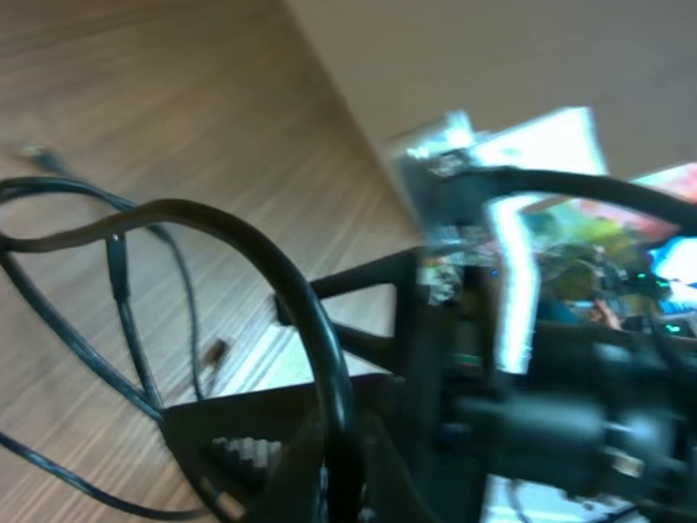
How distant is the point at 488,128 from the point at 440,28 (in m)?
0.16

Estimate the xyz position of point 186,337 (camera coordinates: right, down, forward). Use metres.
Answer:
(-0.166, 0.078, 0.485)

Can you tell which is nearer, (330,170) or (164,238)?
(164,238)

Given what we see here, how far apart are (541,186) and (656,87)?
631mm

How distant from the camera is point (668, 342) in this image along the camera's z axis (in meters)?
0.15

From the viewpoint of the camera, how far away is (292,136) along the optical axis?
68.1cm

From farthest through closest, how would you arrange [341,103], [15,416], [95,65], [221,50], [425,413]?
[341,103]
[221,50]
[95,65]
[15,416]
[425,413]

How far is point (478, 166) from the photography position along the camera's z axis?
131 mm

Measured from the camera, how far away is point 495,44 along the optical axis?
0.66 metres

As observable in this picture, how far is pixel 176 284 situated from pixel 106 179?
12.2 centimetres

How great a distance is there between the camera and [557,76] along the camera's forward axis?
2.136ft

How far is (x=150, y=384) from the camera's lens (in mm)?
445

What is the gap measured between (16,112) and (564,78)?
2.111ft

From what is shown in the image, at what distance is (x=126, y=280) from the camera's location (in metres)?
0.45

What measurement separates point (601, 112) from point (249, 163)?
487mm

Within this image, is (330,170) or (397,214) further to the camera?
(397,214)

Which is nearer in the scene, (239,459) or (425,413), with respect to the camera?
(425,413)

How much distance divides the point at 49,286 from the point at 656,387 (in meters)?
0.43

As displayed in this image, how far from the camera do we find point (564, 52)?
2.069 ft

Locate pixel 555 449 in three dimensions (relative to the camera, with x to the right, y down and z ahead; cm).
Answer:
(6.1, 5.5, 13.9)

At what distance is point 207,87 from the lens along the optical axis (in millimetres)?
578

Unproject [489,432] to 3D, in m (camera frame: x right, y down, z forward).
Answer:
(0.040, 0.048, 0.133)

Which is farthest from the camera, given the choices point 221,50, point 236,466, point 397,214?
point 397,214
